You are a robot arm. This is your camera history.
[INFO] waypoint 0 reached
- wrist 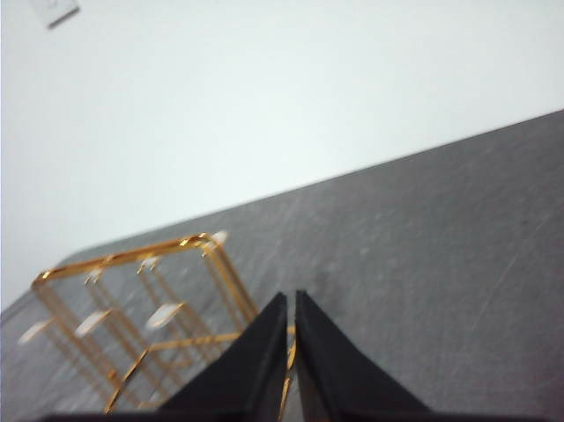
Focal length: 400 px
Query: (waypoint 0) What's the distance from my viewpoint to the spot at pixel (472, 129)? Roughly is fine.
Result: 67 centimeters
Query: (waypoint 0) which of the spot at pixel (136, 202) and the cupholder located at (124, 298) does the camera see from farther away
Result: The spot at pixel (136, 202)
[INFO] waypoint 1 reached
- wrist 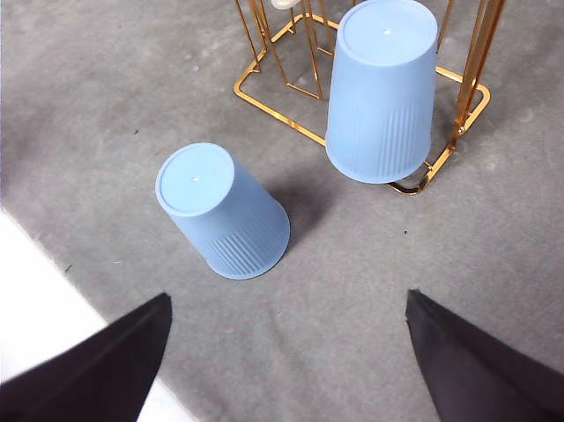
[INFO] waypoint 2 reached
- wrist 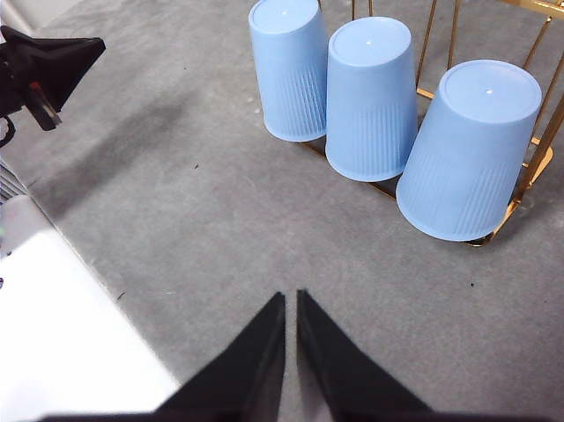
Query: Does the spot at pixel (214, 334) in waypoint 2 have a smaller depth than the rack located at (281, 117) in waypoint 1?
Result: Yep
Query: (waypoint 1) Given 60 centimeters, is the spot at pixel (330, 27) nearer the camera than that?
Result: Yep
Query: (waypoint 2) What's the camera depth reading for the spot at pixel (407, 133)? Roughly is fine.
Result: 30 centimeters
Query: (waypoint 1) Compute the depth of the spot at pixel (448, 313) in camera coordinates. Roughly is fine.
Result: 10 centimeters
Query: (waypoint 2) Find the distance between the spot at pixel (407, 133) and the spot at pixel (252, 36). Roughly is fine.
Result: 14 centimeters
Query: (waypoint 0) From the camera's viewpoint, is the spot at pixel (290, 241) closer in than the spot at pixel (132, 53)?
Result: Yep
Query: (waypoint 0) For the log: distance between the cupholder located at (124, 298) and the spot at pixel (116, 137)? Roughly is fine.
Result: 35 centimeters
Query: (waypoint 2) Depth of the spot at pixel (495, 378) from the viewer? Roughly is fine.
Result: 28 centimeters
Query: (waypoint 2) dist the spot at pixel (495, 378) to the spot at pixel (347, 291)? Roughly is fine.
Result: 12 centimeters
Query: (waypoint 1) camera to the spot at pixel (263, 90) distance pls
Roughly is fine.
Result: 42 centimeters
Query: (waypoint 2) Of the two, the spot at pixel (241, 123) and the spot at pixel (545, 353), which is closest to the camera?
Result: The spot at pixel (545, 353)
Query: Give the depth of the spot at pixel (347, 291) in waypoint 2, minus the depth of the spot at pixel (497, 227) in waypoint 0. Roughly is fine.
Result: -12 centimeters
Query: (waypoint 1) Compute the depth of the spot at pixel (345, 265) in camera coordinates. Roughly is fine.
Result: 33 centimeters
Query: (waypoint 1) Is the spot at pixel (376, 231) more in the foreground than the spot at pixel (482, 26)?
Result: Nope
